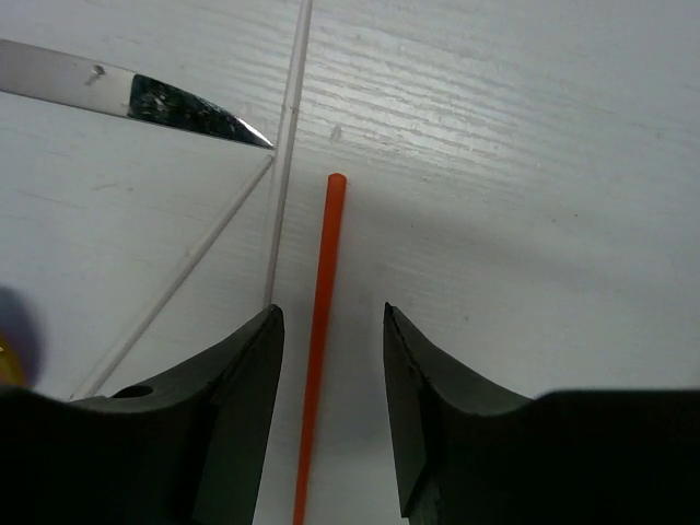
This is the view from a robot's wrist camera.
- the surface at column 557, row 292 depth (from camera): 172mm
- point-to-point distance the surface at column 522, row 193–the surface at column 494, row 86: 40mm
- nearer the camera, the surface at column 514, row 401 or the surface at column 522, row 193: The surface at column 514, row 401
- the surface at column 646, row 260 distance from the surface at column 173, row 183: 189mm
- camera depth of the surface at column 646, row 260: 169mm
